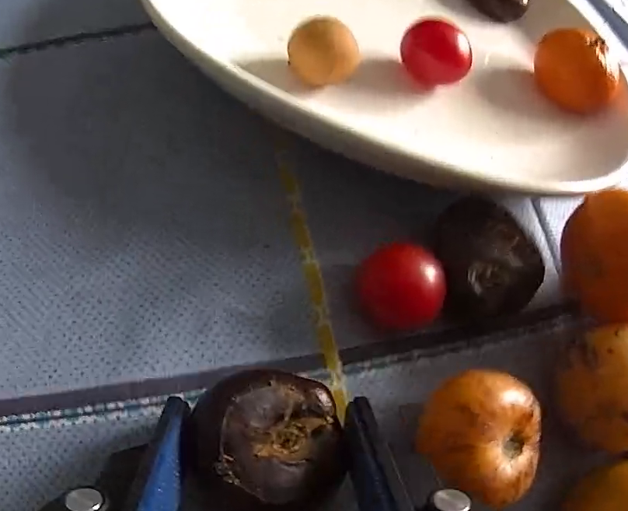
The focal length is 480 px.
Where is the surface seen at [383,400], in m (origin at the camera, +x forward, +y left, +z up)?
(0.139, -0.022, -0.043)

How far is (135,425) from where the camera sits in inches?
4.72

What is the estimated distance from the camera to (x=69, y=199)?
148 millimetres

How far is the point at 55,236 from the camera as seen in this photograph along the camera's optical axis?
14.1 centimetres

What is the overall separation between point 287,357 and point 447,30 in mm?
145

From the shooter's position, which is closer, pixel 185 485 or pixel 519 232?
pixel 185 485

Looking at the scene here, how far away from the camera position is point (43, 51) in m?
0.18

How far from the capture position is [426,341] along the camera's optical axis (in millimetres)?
151

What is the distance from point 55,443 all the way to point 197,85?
14.4 cm

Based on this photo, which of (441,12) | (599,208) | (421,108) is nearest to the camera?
(599,208)

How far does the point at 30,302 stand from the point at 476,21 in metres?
0.26

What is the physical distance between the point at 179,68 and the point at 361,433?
16.1cm

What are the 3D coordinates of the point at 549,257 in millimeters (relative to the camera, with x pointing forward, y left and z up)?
(181, -98, 1)

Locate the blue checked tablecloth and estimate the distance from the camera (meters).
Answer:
[0,246], 0.135 meters

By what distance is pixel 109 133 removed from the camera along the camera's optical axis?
0.537ft

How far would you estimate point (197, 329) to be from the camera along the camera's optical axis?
0.449 ft

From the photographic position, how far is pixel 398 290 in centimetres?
13.5

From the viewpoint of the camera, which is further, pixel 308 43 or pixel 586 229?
pixel 308 43
